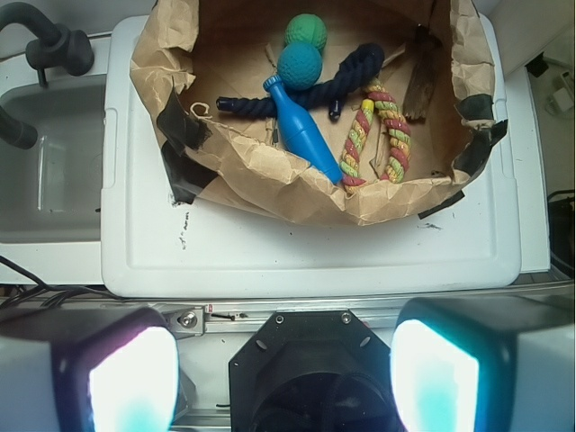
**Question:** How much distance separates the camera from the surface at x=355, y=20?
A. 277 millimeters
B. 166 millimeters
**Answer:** A

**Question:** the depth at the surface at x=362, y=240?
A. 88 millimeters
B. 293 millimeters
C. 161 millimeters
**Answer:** B

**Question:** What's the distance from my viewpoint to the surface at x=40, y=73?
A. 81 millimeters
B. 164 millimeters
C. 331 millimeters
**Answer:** C

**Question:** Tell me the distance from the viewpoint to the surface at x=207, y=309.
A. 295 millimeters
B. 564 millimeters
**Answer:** A

